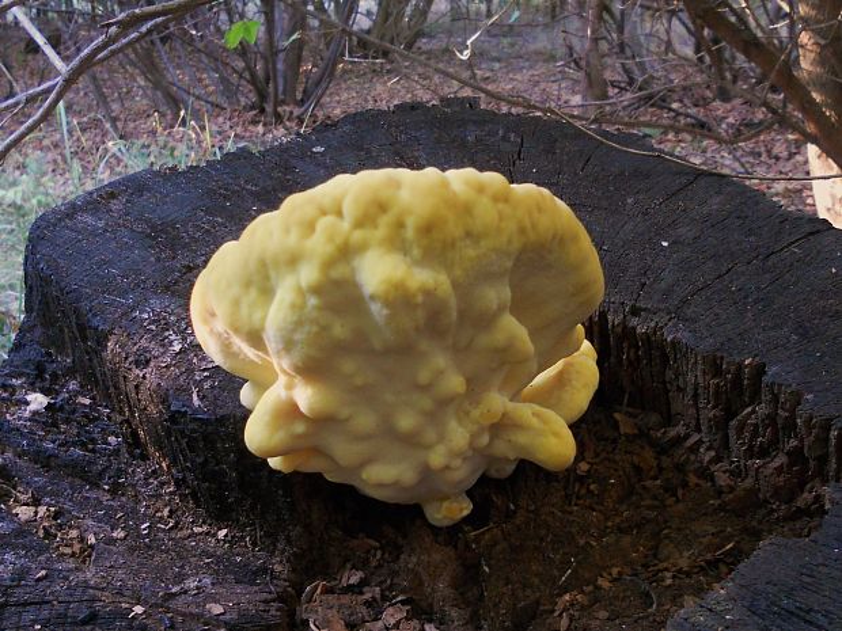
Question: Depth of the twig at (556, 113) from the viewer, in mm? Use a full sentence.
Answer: The twig at (556, 113) sits 990 mm from the camera.

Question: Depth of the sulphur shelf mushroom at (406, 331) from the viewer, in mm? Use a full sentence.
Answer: The sulphur shelf mushroom at (406, 331) sits 706 mm from the camera.

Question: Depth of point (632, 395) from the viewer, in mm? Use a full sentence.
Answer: Point (632, 395) sits 900 mm from the camera.

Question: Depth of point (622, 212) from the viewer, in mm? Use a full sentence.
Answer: Point (622, 212) sits 993 mm from the camera.

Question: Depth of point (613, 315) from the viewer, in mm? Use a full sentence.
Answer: Point (613, 315) sits 901 mm from the camera.

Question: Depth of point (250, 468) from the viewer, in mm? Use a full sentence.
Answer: Point (250, 468) sits 816 mm from the camera.

